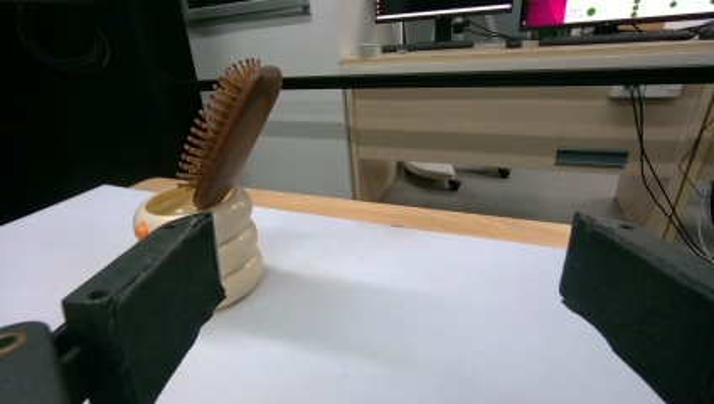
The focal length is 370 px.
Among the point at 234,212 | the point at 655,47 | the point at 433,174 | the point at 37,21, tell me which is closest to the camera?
the point at 234,212

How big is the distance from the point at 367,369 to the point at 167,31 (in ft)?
5.02

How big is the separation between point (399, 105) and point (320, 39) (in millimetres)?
396

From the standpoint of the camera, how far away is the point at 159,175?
161.9 centimetres

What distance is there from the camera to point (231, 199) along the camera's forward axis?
0.32 metres

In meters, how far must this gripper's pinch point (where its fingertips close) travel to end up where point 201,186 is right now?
0.22

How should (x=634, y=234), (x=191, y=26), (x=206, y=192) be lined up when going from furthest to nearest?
(x=191, y=26), (x=206, y=192), (x=634, y=234)

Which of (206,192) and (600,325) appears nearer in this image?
(600,325)

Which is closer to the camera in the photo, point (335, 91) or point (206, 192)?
point (206, 192)

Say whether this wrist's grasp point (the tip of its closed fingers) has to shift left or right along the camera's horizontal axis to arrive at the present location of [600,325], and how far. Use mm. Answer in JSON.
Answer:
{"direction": "right", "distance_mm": 46}

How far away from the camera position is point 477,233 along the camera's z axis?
18.30 inches

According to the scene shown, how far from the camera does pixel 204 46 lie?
5.282 ft

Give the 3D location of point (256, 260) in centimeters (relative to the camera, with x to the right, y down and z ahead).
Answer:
(-9.8, 5.8, 36.2)

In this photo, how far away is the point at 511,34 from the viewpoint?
6.054 feet

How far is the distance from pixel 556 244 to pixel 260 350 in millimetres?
347

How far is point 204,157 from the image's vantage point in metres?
0.28

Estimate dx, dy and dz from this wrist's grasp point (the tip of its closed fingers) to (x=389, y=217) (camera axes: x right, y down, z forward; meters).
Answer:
(0.039, 0.017, 0.408)

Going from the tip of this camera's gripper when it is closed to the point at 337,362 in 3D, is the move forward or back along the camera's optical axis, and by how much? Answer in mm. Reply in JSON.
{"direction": "forward", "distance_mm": 162}

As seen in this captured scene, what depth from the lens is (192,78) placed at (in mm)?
1427

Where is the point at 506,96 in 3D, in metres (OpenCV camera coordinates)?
(0.527, -0.369, 1.282)

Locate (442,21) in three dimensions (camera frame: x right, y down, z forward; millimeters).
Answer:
(394, -829, 1671)

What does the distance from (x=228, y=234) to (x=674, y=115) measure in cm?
135.1

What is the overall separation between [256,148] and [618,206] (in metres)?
1.70

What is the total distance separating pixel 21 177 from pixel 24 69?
1.163 feet

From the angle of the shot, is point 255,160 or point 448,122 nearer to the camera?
point 448,122

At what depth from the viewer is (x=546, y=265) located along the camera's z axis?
0.36 m

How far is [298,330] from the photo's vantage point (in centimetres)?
30.7
